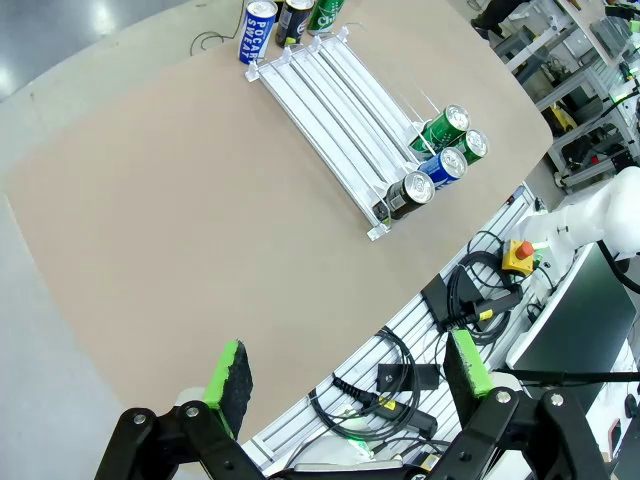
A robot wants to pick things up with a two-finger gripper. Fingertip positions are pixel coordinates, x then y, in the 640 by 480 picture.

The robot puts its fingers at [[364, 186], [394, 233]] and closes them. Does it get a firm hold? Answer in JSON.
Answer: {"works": false, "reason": "misses"}

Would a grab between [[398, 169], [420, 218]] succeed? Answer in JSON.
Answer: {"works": true}

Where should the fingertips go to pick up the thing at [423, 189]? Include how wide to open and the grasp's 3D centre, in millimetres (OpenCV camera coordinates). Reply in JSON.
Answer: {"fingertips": [[394, 171], [421, 217]], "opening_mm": 81, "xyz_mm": [135, -76, 540]}

